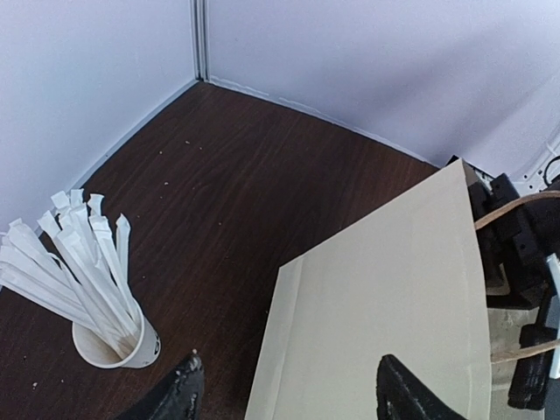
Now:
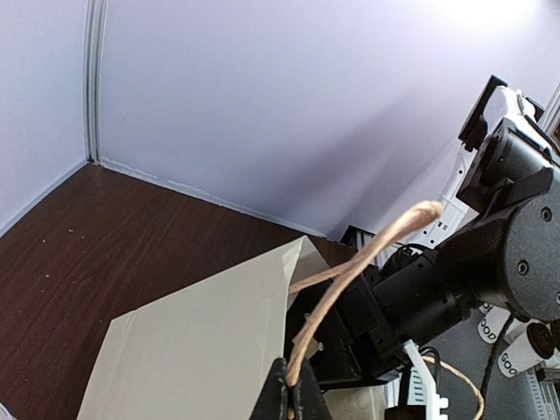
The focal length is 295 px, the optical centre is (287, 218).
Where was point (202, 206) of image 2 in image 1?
[316, 122]
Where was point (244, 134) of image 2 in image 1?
[359, 57]
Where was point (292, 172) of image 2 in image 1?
[404, 97]
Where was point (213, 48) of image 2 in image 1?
out of view
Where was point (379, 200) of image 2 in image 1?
[484, 134]
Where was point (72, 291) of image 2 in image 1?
[191, 196]
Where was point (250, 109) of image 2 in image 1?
[365, 34]
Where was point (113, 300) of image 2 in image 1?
[232, 204]
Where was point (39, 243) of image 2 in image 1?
[156, 154]
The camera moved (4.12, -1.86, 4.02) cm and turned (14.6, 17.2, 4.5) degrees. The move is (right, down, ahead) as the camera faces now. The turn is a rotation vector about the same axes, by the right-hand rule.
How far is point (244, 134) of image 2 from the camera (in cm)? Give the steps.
In image 1: (359, 57)
Lens distortion: too large to triangulate
Depth by eye ≈ 60.6 cm
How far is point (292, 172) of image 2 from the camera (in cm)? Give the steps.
In image 1: (404, 97)
Lens distortion: too large to triangulate
Depth by eye ≈ 64.5 cm
